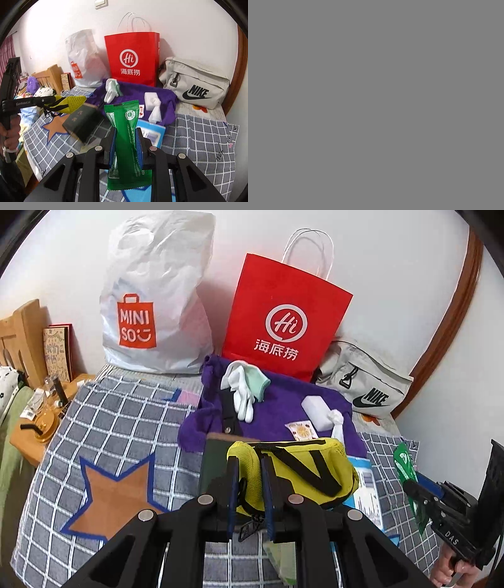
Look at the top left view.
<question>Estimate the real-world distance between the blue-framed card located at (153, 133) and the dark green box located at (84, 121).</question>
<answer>As the crow flies, the blue-framed card located at (153, 133) to the dark green box located at (84, 121) is 0.199 metres.</answer>
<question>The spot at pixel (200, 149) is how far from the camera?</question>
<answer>The camera sees the spot at pixel (200, 149) at a depth of 0.205 metres.</answer>
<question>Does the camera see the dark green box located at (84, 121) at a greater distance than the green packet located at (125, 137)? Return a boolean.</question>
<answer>True</answer>
